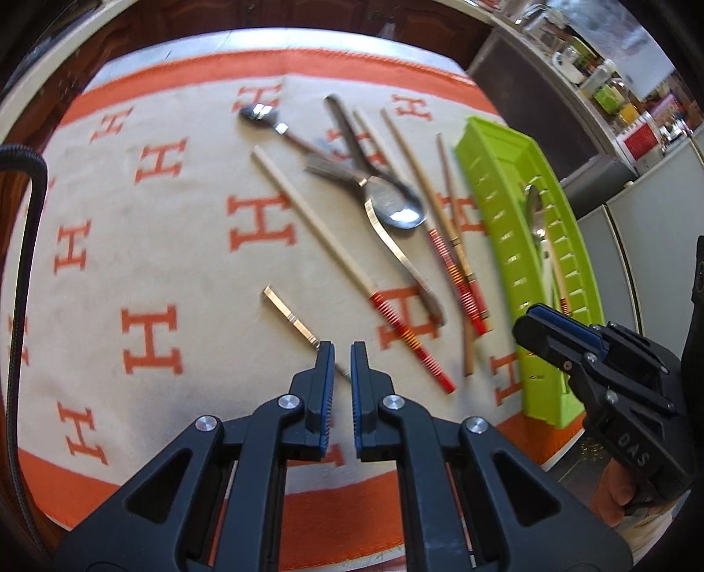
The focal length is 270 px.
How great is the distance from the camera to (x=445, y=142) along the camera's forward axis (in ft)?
0.788

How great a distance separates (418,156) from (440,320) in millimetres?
147

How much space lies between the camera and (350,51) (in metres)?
0.272

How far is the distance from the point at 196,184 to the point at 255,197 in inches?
1.88

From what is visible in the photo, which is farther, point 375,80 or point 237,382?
point 375,80

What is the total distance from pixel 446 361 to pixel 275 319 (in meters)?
0.114

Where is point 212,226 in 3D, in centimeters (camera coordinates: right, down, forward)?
(-8.6, -3.3, 16.0)

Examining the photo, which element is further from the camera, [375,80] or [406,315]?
[375,80]

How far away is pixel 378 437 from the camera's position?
0.223 ft

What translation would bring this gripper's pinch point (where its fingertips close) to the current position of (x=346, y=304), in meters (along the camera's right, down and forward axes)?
(0.001, -0.018, 0.034)

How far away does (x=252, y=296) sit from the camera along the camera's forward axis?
15.3 centimetres

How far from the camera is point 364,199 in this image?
0.187m

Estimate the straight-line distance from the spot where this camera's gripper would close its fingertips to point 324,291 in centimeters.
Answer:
4.4

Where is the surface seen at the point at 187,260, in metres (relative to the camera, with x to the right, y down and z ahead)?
(-0.099, -0.011, 0.150)

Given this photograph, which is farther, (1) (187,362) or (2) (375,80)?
(2) (375,80)

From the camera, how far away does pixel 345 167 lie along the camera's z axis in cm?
19.0

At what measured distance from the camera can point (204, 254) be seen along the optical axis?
15.4cm

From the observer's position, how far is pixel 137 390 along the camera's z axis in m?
0.118

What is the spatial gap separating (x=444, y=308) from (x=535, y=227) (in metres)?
0.144

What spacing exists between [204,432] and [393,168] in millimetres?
213

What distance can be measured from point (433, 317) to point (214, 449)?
153mm

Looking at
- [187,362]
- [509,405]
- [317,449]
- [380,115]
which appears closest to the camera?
[317,449]

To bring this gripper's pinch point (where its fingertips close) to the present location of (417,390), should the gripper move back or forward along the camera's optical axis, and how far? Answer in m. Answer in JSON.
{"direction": "forward", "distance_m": 0.026}

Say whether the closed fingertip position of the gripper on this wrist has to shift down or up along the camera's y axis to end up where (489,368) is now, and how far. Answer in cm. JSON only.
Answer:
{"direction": "down", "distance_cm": 3.3}

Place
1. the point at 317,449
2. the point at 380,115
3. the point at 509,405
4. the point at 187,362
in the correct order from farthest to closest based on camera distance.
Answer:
the point at 380,115 → the point at 509,405 → the point at 187,362 → the point at 317,449

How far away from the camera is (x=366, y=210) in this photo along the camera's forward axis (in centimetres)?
18.7

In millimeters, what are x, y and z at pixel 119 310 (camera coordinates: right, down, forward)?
(-145, 21, 128)
